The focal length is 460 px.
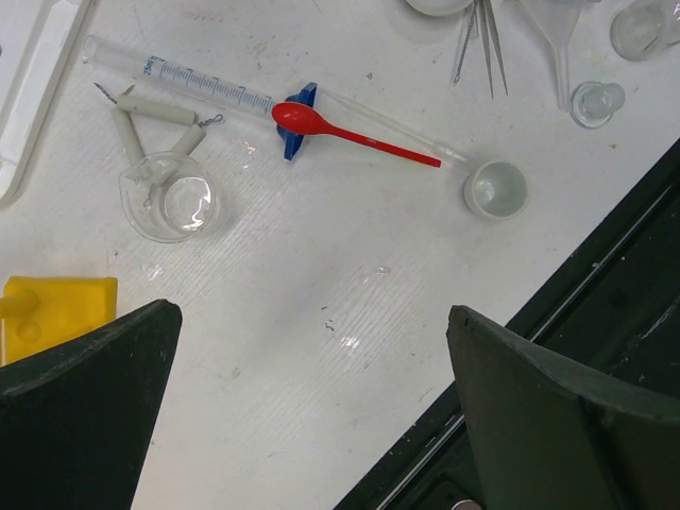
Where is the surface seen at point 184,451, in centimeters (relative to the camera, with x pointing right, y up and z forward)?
(-12.6, -15.8, 36.4)

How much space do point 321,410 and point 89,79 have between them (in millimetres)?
314

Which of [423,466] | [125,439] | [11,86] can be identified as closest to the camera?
[125,439]

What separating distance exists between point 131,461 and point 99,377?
0.099ft

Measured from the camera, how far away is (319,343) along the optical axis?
0.371 meters

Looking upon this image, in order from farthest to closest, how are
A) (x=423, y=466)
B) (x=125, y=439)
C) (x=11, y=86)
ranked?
(x=423, y=466) > (x=11, y=86) > (x=125, y=439)

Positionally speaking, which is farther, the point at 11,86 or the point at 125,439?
the point at 11,86

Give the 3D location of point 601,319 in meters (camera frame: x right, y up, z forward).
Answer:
(0.225, -0.055, 0.398)

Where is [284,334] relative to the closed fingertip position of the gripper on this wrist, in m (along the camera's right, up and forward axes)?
(-0.035, -0.045, 0.218)

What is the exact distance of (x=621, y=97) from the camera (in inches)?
14.26

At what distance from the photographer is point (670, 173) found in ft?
1.311

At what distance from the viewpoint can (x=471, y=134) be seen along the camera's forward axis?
0.375 meters

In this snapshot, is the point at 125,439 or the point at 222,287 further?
the point at 222,287

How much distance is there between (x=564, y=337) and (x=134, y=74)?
1.337 feet

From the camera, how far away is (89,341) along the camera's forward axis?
10.2 cm

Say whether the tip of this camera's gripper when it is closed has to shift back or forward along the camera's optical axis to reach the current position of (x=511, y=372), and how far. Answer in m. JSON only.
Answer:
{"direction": "back", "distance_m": 0.051}

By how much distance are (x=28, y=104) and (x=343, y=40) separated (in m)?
0.241

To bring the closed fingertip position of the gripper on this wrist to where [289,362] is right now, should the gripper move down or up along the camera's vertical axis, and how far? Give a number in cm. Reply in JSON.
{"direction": "down", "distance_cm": 6.8}

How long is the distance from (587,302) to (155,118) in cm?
38.3

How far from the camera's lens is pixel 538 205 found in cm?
38.6

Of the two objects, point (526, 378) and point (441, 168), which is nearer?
point (526, 378)

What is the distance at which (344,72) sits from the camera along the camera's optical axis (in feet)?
1.185

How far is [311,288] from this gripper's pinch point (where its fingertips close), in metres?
0.219

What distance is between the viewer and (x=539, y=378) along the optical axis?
0.086 meters

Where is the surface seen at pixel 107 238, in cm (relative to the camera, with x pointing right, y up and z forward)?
(-17.9, 1.3, 34.7)

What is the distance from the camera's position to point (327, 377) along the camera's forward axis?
0.374 metres

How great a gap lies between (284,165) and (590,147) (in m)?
0.255
